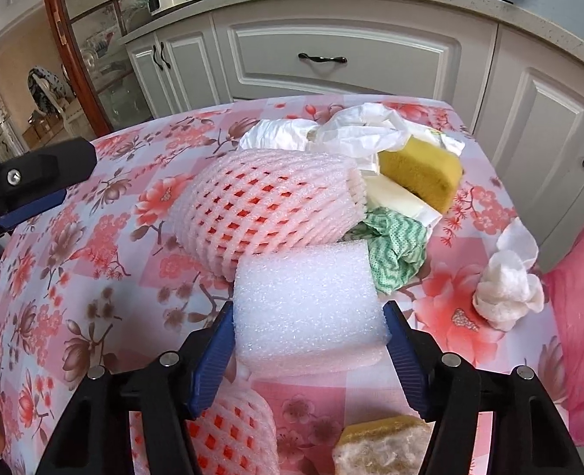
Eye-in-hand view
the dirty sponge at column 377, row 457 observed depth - 8.9 centimeters
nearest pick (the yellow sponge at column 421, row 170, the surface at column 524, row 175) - The yellow sponge at column 421, row 170
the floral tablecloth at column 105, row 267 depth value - 21.8 centimeters
